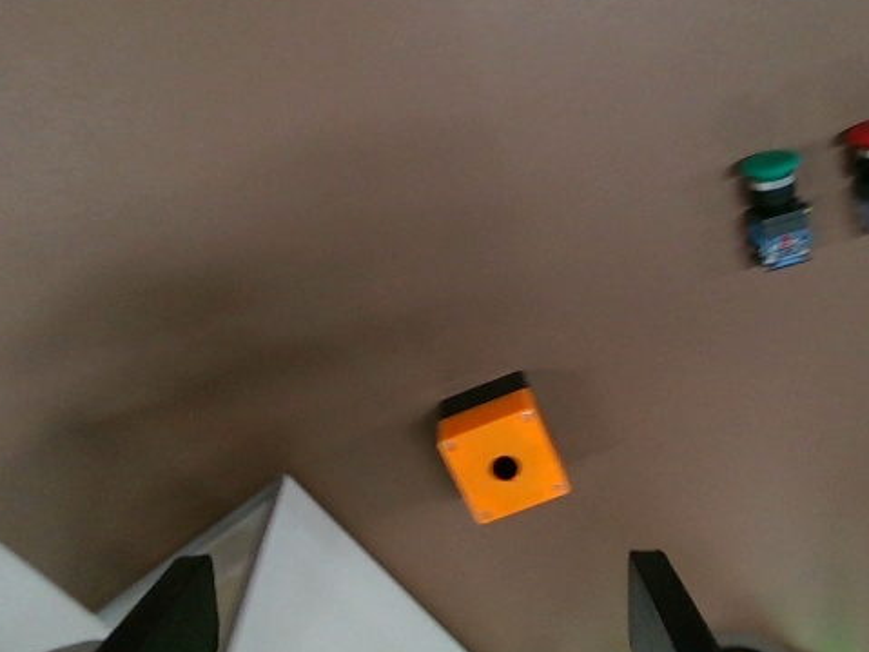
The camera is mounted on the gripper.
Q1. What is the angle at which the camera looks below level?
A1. around 68 degrees

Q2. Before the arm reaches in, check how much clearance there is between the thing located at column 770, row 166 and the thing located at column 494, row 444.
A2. around 210 millimeters

